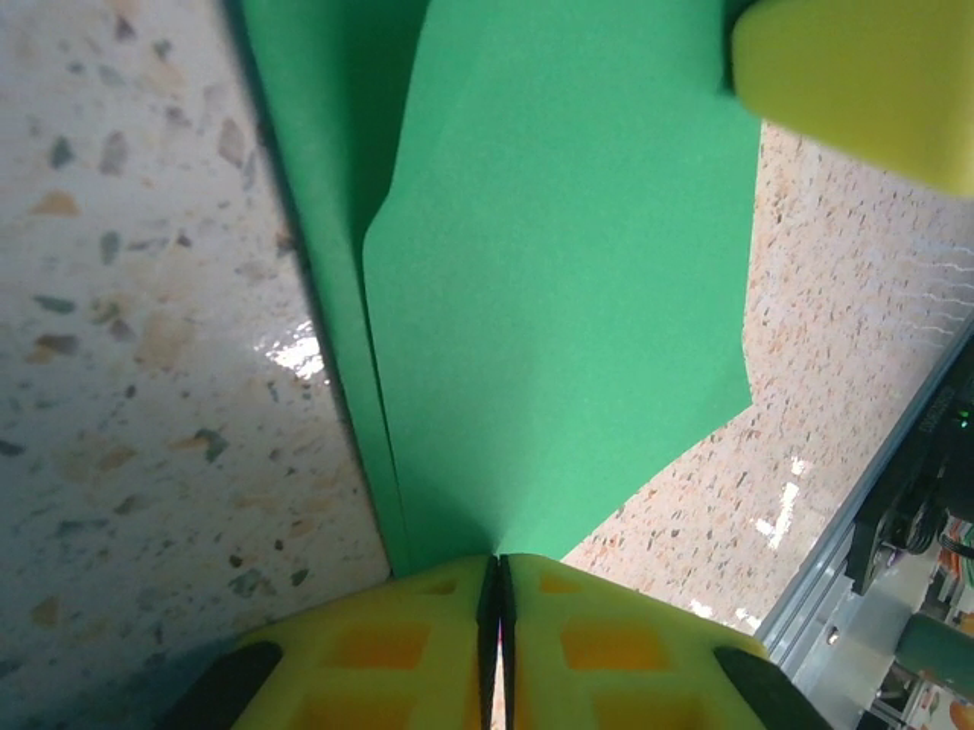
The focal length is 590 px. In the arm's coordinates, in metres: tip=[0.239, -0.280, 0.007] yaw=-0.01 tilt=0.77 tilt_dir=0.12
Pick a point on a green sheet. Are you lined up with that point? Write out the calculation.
Green sheet: at (550, 272)
Going straight down, the gripper lands at: (488, 577)
Error right in the image ~ 0.011 m
Error up in the image ~ 0.048 m
Image right, in the arm's axes = (cos(yaw), sin(yaw)) = (cos(-0.01), sin(-0.01)) = (1.000, -0.010)
Image up, in the arm's axes = (-sin(yaw), cos(yaw)) = (0.010, 1.000)
Move = error right * image right + error up * image up = 0.011 * (1.000, -0.010) + 0.048 * (0.010, 1.000) = (0.011, 0.048) m
Goal = tip + move = (0.239, -0.280) + (0.011, 0.048) = (0.250, -0.232) m
Distance to move = sqrt(0.011**2 + 0.048**2) = 0.049 m
Lined up (within 0.02 m)? 0.049 >= 0.02, so no
